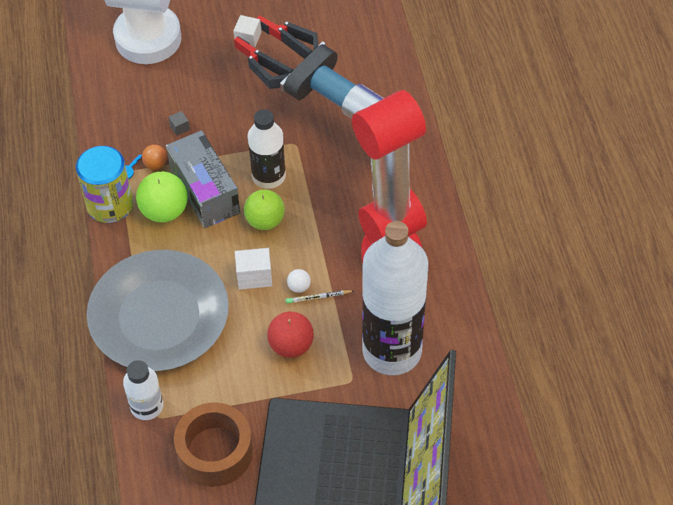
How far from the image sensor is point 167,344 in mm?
2133

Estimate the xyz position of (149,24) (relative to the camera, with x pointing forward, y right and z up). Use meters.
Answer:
(2.392, -0.311, 0.379)

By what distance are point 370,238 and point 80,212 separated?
1.410m

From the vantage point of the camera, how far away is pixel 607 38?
3.662m

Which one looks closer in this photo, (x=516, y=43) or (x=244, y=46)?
(x=244, y=46)

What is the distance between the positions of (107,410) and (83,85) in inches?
36.32

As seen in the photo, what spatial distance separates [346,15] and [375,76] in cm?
14.5

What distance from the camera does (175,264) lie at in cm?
219.8

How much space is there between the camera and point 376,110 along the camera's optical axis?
1.935 m

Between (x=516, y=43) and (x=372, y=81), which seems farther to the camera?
(x=516, y=43)

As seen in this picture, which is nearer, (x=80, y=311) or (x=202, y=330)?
(x=202, y=330)

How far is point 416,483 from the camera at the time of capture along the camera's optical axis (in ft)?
6.301

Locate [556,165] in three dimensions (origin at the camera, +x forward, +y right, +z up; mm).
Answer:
(3442, 526, 207)

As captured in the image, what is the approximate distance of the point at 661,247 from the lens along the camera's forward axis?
10.858ft

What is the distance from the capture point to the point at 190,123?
7.773 ft

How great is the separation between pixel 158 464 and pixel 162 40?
766 mm

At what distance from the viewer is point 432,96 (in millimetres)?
3565
